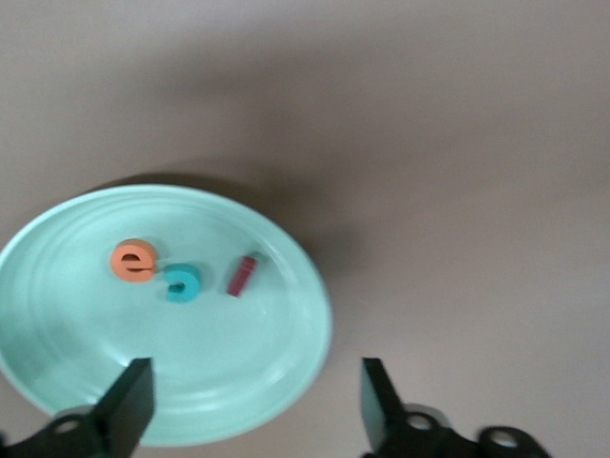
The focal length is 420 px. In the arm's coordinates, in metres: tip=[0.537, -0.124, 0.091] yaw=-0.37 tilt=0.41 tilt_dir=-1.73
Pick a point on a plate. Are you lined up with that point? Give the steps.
Plate: at (64, 323)
Spot straight below the gripper: (250, 249)
Error right in the image ≈ -0.116 m
Error up in the image ≈ -0.043 m
Image right, in the arm's axes = (cos(yaw), sin(yaw)) = (cos(-0.37), sin(-0.37)) = (0.932, -0.362)
Image up, in the arm's axes = (-sin(yaw), cos(yaw)) = (0.362, 0.932)
Move = error right × image right + error up × image up = -0.116 × (0.932, -0.362) + (-0.043) × (0.362, 0.932) = (-0.124, 0.002) m
Target = tip + move = (0.537, -0.124) + (-0.124, 0.002) = (0.413, -0.122) m
Length of the move = √((-0.124)² + 0.002²) = 0.124 m
Lined up (within 0.02 m)? 0.124 ≥ 0.02, so no
